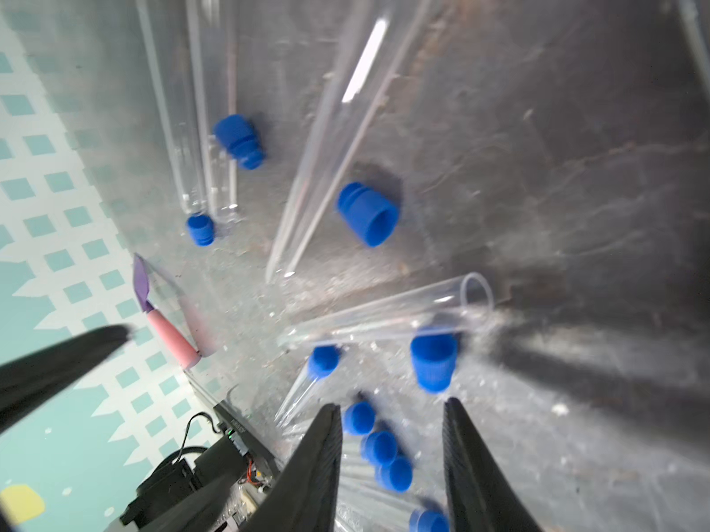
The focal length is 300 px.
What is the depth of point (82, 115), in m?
0.37
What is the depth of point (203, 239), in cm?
22.1
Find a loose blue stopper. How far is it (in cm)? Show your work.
Location: (432, 361)
Edges: (433, 335), (437, 393)
Apparent size = sqrt((437 - 433)**2 + (393 - 335)**2) = 58 px
True size ~ 2.1 cm
Distance = focal length * true size / apparent size = 300 * 2.1 / 58 = 10.9 cm
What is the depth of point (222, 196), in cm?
19.2
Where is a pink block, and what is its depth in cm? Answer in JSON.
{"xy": [167, 331], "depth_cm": 45.4}
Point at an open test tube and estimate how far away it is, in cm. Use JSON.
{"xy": [384, 318], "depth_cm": 13.3}
